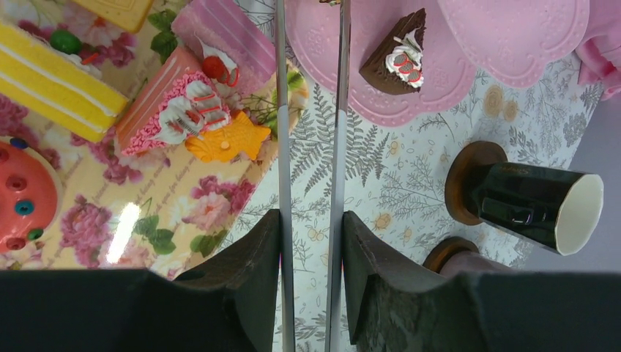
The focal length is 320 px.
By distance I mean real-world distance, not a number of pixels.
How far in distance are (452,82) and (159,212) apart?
0.304 metres

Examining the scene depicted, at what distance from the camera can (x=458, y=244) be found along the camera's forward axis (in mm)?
403

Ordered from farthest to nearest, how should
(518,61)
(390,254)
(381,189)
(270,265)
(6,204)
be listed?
(381,189) → (518,61) → (6,204) → (270,265) → (390,254)

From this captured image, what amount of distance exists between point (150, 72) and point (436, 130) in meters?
0.288

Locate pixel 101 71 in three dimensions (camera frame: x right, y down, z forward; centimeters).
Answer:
(-13.5, -6.9, 20.0)

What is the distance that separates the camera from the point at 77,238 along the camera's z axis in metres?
0.213

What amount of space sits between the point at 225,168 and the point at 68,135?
0.102 metres

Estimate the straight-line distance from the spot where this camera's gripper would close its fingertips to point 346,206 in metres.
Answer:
0.175

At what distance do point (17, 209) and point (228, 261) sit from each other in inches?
6.29

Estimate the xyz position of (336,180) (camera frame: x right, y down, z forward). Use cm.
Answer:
(1.0, 0.0, 14.1)

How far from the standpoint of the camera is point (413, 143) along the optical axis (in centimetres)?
34.3

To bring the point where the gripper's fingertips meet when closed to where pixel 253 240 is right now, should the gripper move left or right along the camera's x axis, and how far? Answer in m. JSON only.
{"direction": "left", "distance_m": 0.019}

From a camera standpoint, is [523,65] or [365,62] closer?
[523,65]

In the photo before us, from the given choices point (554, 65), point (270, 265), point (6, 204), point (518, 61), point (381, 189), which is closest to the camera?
point (270, 265)

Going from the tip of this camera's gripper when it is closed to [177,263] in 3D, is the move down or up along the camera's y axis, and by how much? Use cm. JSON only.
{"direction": "down", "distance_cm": 4.8}

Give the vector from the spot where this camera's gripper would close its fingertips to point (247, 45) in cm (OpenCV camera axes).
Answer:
(-4.3, -10.7, 6.0)

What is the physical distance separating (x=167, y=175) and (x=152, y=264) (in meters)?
0.070

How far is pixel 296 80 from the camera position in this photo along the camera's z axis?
25.4 cm

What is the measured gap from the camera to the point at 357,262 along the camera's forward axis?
0.331 ft

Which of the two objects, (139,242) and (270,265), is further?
(139,242)

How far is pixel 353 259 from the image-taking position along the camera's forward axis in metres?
0.108

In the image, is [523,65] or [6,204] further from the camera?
[523,65]

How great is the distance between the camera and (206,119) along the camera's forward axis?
19.9 centimetres

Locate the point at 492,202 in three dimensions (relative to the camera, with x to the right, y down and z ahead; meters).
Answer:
(0.193, 0.024, 0.340)

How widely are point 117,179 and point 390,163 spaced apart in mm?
247

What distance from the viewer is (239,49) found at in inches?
8.05

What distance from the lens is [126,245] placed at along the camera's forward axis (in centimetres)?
22.9
